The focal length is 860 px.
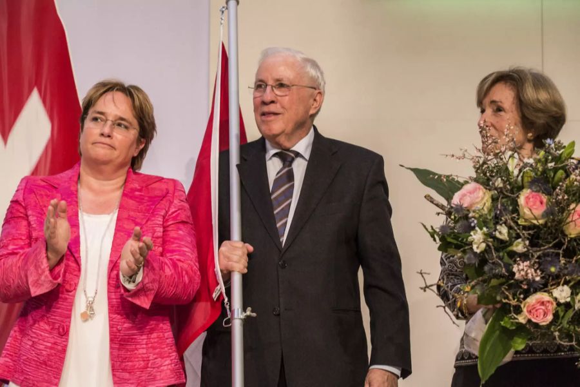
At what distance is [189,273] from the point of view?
9.37 feet

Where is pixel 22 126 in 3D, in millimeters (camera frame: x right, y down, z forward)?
(-1091, -275, 3529)

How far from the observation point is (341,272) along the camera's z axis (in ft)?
9.73

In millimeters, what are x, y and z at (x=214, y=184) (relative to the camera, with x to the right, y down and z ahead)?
(-269, -33, 3072)

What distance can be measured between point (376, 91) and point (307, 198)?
112cm

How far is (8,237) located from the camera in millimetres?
2848

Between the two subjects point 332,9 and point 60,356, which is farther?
point 332,9

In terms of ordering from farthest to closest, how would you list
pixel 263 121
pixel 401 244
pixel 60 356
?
pixel 401 244
pixel 263 121
pixel 60 356

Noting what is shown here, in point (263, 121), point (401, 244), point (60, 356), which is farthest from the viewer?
point (401, 244)

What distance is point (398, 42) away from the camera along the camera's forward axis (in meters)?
3.99

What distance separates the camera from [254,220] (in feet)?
9.93

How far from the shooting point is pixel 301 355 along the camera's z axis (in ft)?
9.35

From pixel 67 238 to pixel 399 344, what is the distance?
44.8 inches

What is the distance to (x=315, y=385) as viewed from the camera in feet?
9.25

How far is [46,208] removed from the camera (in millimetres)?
2936

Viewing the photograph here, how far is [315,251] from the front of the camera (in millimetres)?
2949

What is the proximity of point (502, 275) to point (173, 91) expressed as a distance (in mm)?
1818

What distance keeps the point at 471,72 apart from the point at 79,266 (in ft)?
6.90

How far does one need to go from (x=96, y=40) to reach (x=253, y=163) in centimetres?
103

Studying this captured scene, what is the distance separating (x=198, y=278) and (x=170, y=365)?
0.99ft

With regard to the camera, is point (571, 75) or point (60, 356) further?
point (571, 75)

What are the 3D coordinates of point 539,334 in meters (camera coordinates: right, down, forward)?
(0.69, 0.39, 2.38)
